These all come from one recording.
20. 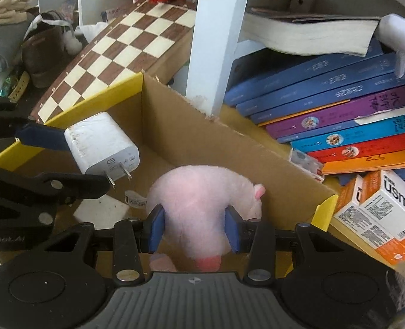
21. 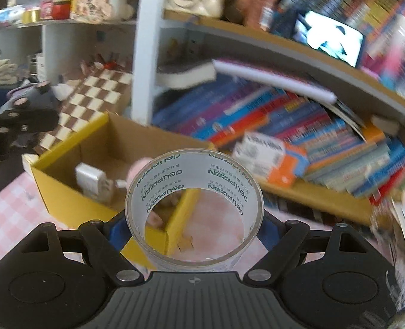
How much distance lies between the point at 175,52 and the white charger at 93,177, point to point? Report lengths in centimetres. 39.5 cm
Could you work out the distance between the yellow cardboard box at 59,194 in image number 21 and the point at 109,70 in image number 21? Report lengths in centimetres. 36.4 cm
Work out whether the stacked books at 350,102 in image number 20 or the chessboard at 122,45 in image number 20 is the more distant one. the chessboard
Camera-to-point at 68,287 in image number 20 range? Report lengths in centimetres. 4.5 cm
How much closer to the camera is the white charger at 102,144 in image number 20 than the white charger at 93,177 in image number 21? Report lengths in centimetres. 19.8 cm
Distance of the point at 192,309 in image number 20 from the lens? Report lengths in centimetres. 4.6 cm
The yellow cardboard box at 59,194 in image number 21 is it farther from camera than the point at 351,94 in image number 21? no
